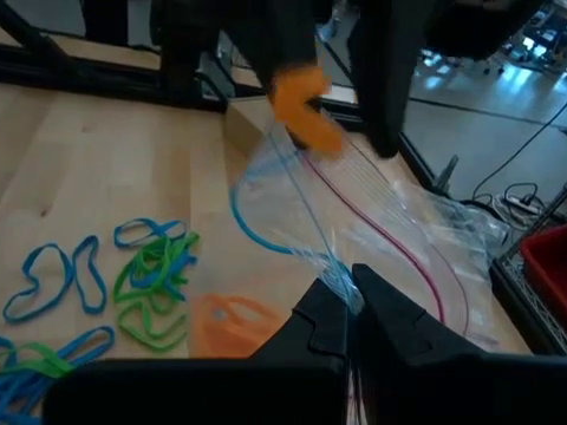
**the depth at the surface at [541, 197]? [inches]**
The camera is 89.0in from the surface at [541, 197].

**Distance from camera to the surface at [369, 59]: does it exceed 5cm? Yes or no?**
yes

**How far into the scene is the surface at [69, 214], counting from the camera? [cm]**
The surface at [69, 214] sits about 38.1cm away.

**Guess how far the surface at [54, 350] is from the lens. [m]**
It's roughly 0.284m from the lens.

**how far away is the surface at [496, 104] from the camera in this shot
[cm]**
It's about 344.2cm away.

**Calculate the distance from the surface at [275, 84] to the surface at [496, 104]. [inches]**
roughly 157.4in

